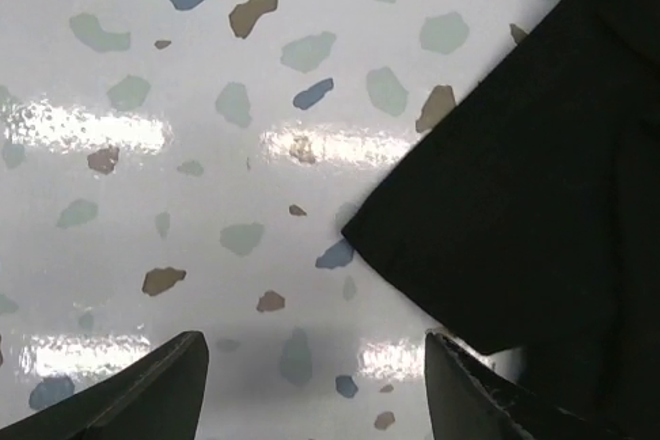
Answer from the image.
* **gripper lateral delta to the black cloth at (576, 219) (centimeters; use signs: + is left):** -9.5
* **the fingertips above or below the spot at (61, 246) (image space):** below
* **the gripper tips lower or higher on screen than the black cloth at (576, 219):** lower
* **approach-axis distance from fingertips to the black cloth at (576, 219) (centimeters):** 6.0
